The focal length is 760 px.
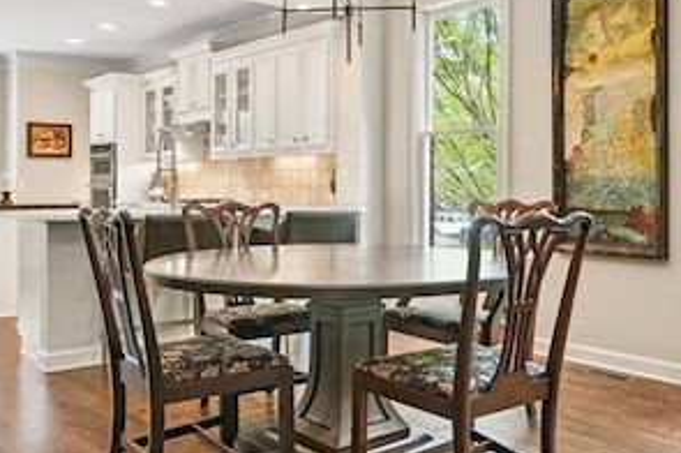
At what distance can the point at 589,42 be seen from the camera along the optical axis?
168 inches

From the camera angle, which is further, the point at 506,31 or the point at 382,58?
the point at 382,58

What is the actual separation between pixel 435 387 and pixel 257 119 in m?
4.72

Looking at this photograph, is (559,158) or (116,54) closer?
(559,158)

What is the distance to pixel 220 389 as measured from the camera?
2.40m

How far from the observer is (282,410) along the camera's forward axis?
2.48m

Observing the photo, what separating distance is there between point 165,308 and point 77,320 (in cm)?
53

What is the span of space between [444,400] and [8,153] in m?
8.26

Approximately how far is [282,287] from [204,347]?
438 mm

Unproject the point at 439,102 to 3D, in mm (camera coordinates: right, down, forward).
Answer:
(713, -886, 5352)

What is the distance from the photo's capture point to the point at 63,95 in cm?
925

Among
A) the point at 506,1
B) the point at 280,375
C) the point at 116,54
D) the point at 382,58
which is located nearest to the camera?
the point at 280,375

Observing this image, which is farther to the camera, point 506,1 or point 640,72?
point 506,1

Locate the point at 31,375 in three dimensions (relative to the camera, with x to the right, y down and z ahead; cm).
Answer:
(-167, 80, 432)

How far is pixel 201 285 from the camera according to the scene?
2.39m

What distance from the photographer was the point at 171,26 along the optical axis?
7485mm

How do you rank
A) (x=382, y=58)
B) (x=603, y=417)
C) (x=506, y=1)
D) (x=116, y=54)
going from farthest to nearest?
(x=116, y=54) > (x=382, y=58) > (x=506, y=1) > (x=603, y=417)

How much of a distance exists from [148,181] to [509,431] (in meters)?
6.42

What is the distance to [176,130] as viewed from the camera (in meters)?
7.98

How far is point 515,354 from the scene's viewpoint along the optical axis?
2280 millimetres

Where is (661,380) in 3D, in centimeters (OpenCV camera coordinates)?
(171, 81, 401)

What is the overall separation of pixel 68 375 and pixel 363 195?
2.33 meters

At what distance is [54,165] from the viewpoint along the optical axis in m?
9.34
